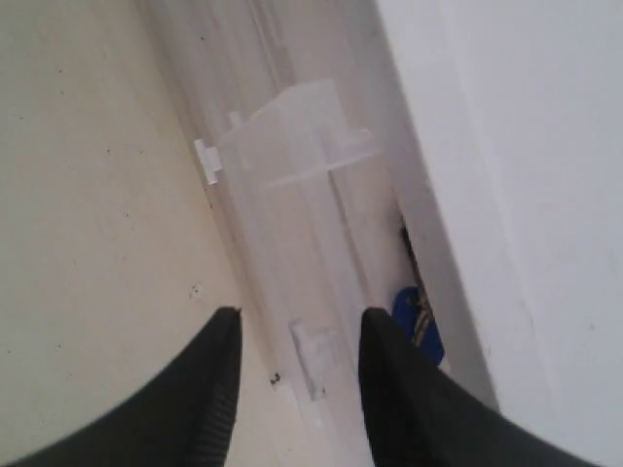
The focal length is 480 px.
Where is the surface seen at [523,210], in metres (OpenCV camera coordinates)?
(0.065, -0.001, 0.146)

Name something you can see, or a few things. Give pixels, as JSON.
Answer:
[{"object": "drawer", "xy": [292, 186]}, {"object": "keys", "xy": [420, 327]}]

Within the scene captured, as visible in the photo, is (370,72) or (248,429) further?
(248,429)

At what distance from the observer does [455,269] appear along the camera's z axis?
131 millimetres

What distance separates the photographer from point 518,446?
6.5 cm

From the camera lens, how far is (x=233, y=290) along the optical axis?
0.344 meters

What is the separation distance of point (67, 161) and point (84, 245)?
0.178 feet

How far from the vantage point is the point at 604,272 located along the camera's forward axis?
16.1 cm

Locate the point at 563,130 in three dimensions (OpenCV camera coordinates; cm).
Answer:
(8.0, -2.6, 15.4)

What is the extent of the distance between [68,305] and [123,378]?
59mm

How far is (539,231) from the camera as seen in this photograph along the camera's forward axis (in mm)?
149

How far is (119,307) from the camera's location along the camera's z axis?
0.313 metres

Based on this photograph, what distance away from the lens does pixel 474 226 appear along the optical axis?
136 mm

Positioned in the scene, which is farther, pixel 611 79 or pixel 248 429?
pixel 248 429

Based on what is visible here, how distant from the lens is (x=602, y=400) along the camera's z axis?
159mm

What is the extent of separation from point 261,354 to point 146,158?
0.161 m

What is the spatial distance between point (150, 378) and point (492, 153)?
27.0 cm
